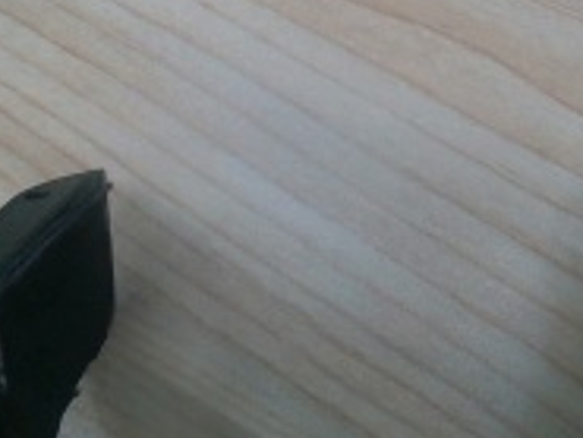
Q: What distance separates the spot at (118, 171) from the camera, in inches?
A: Maybe 4.6 in.
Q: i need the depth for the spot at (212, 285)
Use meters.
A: Around 0.107 m.
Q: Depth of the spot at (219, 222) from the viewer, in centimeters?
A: It's about 11.2 cm away.
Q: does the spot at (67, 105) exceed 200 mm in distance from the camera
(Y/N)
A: N.
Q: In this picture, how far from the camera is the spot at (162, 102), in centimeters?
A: 12.1 cm from the camera.
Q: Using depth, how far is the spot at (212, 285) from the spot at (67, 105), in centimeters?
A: Close to 4.3 cm.
